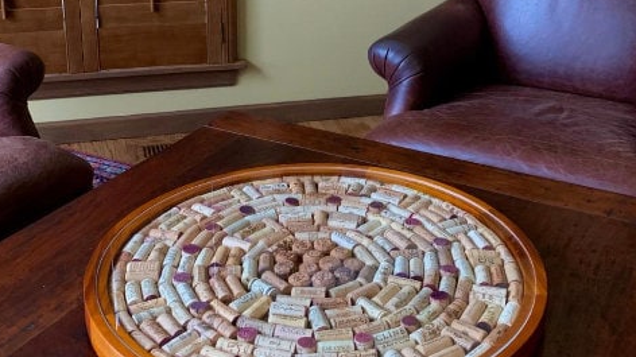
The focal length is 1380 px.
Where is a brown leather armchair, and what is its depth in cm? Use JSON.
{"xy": [578, 33], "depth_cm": 297.8}
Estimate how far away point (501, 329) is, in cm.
193.1
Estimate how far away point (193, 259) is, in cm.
204.3
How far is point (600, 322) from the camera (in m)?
2.00
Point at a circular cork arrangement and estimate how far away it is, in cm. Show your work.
Location: (314, 302)
Edge pixels: (84, 302), (545, 302)
Size in the image = 545 - 84 = 461 px
Real size: about 66.0 cm
Distance from the camera = focal length * real size / size in the image = 1380 * 66.0 / 461 = 197.6 cm
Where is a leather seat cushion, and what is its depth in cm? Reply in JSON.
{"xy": [539, 139], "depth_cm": 263.6}
